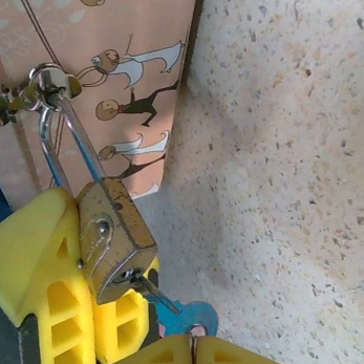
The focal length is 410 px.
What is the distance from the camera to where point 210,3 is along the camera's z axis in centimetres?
15.1

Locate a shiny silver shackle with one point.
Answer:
(79,146)

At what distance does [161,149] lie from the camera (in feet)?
0.722

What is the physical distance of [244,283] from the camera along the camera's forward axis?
0.655 ft

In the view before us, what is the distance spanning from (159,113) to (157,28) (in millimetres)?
48

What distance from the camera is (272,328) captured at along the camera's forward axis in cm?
18.6

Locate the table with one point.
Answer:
[357,161]

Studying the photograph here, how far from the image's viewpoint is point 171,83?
18.1cm

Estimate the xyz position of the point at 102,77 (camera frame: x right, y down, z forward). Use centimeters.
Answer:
(-3.0, -4.0, 15.9)

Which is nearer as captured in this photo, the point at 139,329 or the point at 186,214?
the point at 139,329

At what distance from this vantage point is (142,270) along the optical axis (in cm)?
12.2

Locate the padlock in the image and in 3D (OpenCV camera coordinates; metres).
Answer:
(115, 240), at (-0.018, 0.016, 0.113)

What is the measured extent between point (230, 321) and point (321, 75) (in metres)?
0.167

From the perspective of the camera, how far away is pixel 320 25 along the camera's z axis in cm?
10.7

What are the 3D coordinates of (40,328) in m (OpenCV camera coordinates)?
(-0.040, 0.042, 0.114)

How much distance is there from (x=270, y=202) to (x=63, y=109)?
0.266 ft

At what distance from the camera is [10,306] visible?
0.365 feet

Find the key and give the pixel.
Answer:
(191,319)

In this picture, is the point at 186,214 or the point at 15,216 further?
the point at 186,214

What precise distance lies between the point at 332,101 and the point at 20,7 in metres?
0.092

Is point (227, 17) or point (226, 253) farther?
point (226, 253)
